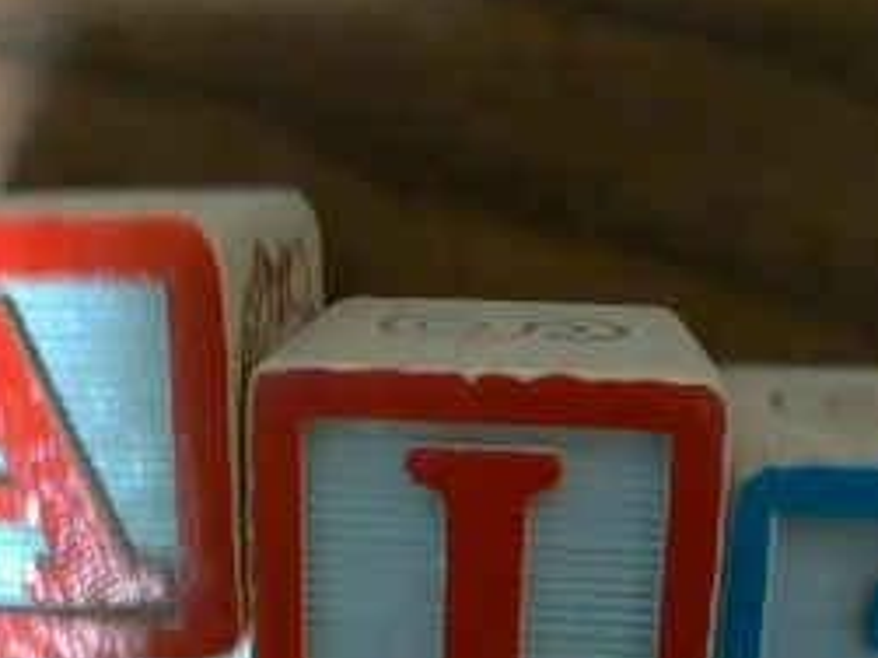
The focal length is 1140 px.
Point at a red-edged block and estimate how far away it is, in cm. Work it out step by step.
Position in the image: (484, 435)
Opposite edges: (252, 546), (717, 562)
Span in pixels = √((717 - 252)² + (562 - 546)²) = 465 px
Physical span ≈ 2.9 cm
Depth = focal length · physical span / span in pixels = 1140 · 2.9 / 465 = 7.1 cm
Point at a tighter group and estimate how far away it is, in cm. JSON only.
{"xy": [547, 519], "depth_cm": 7.0}
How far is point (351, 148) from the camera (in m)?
0.095
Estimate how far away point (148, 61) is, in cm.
9.5
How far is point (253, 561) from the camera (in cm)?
7.3
